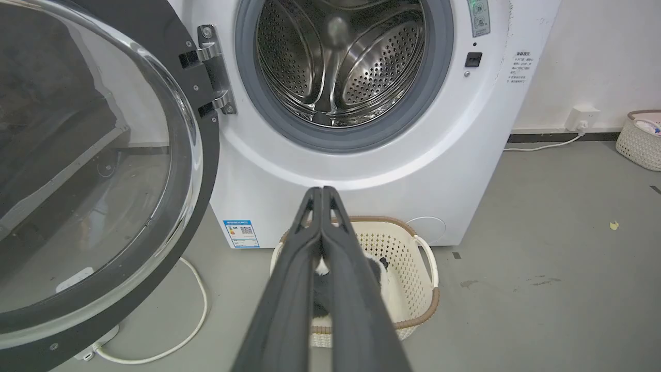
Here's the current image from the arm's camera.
The spot at x=287, y=185 is more remote from the camera than the spot at x=301, y=94 by 7.9 cm.
The spot at x=509, y=190 and the spot at x=570, y=114 are 49.3 cm apart.
Along the camera's viewing axis, the spot at x=509, y=190 is 85.3 cm out.
The spot at x=114, y=110 lies at roughly 29.2 cm from the camera.
The segment joining the spot at x=287, y=185 and the spot at x=551, y=121 has a length of 114.0 cm.
The spot at x=570, y=114 is at a depth of 98.6 cm.
Along the camera's viewing axis, the spot at x=551, y=121 is 100.6 cm out.
